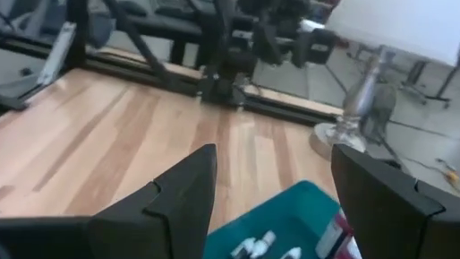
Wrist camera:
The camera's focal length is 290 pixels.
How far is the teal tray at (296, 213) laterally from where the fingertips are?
right by 7.1 cm
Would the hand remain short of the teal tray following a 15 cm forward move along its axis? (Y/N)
Y
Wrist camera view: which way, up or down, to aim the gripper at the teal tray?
down
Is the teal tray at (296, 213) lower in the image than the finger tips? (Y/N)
Y
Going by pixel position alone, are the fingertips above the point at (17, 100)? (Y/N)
N
